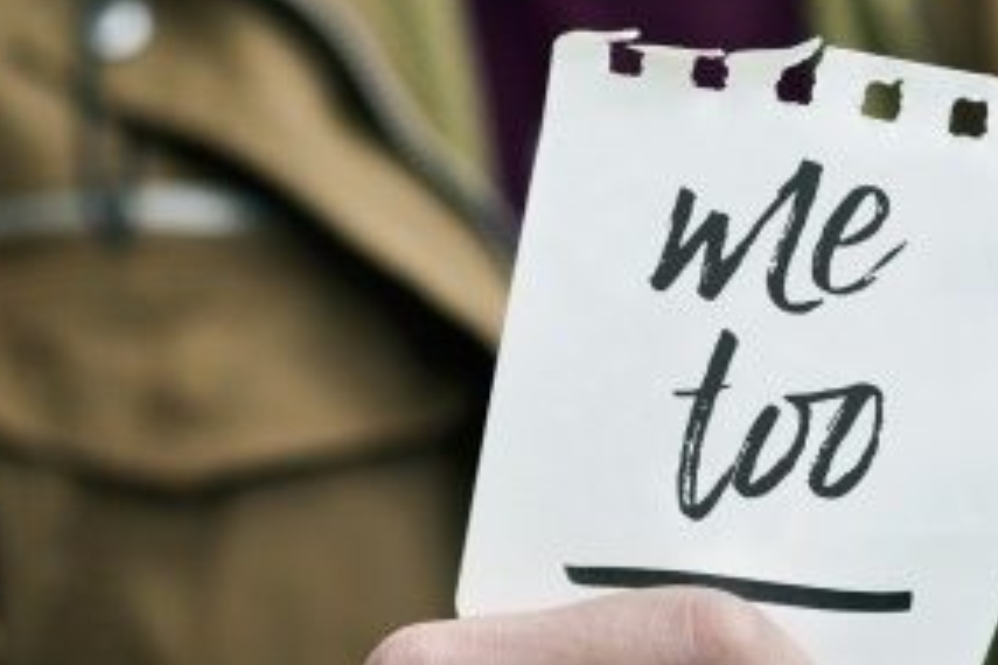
**Of the jacket pocket at pixel [204, 470] and the white paper note, which has the smaller depth?**
The white paper note

**The spot at pixel [698, 85] or the spot at pixel [12, 274], farther from camera?**
The spot at pixel [12, 274]

**Given the spot at pixel [863, 348] and the jacket zipper at pixel [306, 15], return the one farther from the camera.**
The jacket zipper at pixel [306, 15]

**Quick sanity check: the spot at pixel [919, 302] more than 50 cm out from the camera? Answer yes or no.**
Yes

**Next, the distance between the jacket zipper at pixel [306, 15] and the jacket pocket at pixel [204, 470]. (in cm)**
About 11.7 cm

**Based on this photo, what's the distance between the white paper note at pixel [796, 348] and the spot at pixel [863, 348]? (in cm)**
About 1.2 cm

**Find the distance between the spot at pixel [12, 274] and the spot at pixel [919, 302]. (in cm)**
About 35.1 cm

